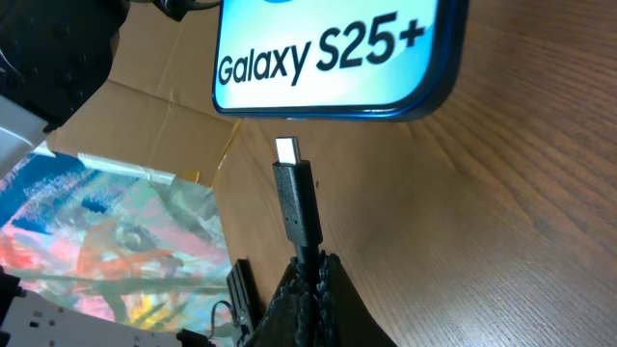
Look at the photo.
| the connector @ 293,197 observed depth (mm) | 88 |
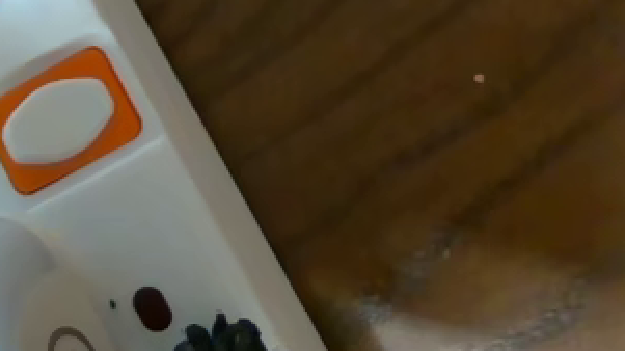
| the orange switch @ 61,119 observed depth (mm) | 96 |
